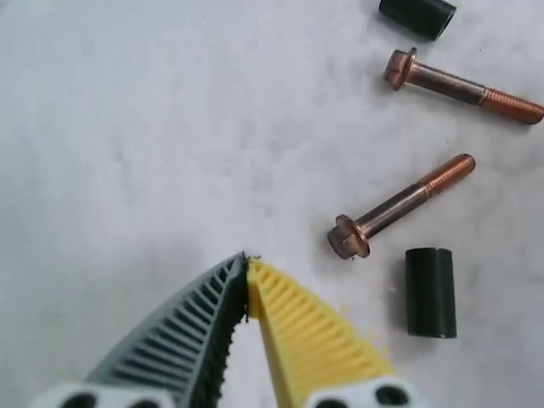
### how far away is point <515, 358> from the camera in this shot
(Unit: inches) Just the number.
5.9

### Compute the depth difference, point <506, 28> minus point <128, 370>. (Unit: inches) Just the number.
4.1

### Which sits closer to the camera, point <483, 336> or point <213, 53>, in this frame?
point <483, 336>

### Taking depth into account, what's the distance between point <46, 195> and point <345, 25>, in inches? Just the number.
6.3

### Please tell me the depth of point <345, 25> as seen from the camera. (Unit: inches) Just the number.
7.4

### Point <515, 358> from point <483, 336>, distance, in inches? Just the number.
0.6

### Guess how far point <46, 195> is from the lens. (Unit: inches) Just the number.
6.6

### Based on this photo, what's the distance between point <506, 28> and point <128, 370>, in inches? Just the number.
8.4

